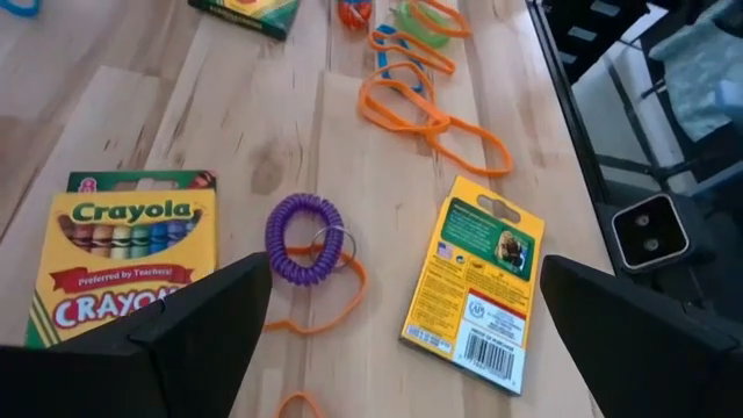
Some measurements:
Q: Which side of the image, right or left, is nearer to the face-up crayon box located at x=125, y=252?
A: Left
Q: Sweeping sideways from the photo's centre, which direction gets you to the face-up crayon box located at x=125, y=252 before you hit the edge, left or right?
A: Left
